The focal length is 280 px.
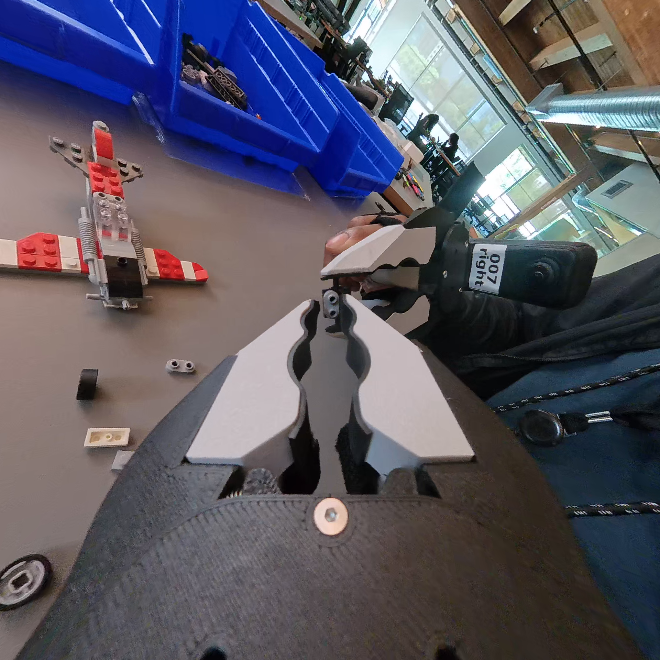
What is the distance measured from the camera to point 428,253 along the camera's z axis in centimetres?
19.9

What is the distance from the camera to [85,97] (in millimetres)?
244

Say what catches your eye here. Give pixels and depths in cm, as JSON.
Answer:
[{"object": "grey table", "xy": [232, 250], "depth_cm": 25.9}, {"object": "grey rounded plate", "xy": [180, 366], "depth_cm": 17.1}, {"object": "wheel", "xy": [23, 580], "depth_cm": 9.7}, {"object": "black tyre", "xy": [86, 384], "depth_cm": 12.9}, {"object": "white plate", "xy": [107, 437], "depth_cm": 13.2}]

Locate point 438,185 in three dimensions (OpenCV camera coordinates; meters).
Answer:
(1.797, -2.395, 4.588)

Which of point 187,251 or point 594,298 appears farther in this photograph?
point 594,298

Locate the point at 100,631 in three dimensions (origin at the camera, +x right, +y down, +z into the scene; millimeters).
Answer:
(-32, 42, 38)

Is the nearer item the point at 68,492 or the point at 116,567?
the point at 116,567

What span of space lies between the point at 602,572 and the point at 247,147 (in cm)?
50.6

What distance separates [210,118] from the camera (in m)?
0.285

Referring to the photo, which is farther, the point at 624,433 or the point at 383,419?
the point at 624,433

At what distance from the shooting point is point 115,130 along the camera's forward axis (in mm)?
246

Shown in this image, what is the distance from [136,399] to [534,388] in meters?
0.340

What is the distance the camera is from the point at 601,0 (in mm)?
2973

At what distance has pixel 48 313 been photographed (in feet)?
0.476

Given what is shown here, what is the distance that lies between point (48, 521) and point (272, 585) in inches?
5.02

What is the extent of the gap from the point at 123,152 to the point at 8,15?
0.086 m

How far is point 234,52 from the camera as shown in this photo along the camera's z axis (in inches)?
17.91

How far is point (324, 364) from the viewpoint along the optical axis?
10.06 inches
